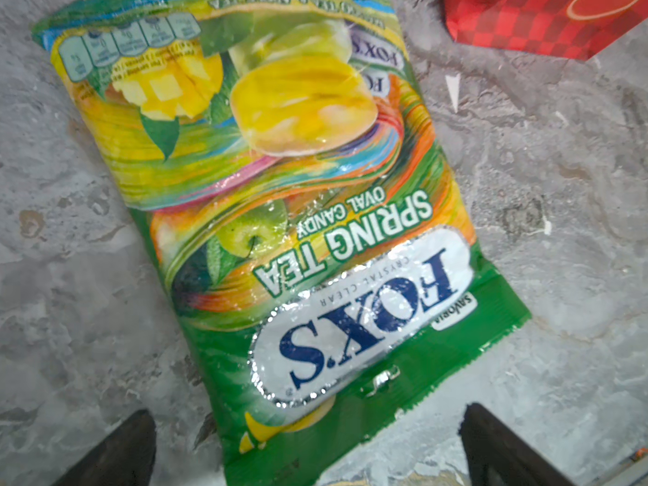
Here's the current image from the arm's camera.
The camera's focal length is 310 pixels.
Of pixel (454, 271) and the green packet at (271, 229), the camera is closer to the green packet at (271, 229).
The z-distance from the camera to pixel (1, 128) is 3.9 inches.
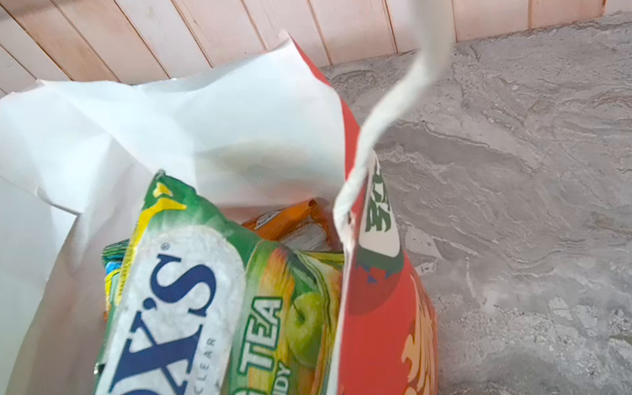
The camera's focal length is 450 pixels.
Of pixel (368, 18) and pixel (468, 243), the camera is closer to pixel (468, 243).
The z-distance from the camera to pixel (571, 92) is 15.3 inches.
